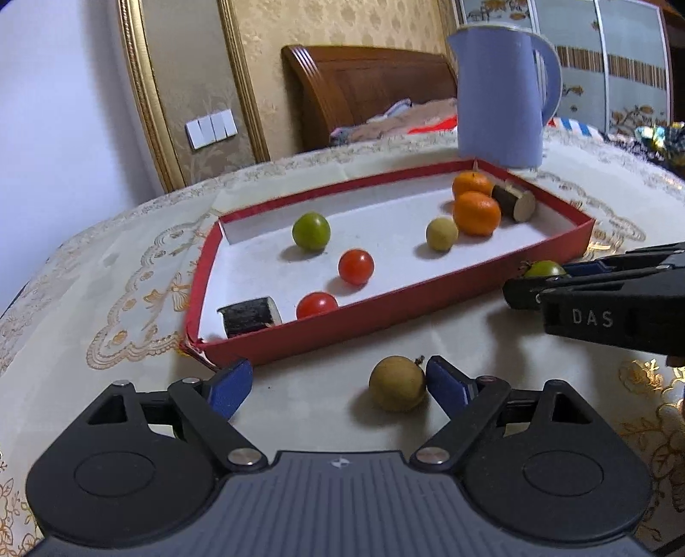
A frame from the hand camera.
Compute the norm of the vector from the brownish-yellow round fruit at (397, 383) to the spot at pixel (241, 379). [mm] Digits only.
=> 67
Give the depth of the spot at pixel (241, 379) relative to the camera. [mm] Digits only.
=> 124
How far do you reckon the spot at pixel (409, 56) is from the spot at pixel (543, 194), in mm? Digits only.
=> 1903
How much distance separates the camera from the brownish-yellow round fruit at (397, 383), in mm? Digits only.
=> 136
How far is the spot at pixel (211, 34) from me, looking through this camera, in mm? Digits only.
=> 738
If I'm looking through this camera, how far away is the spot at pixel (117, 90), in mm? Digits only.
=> 648
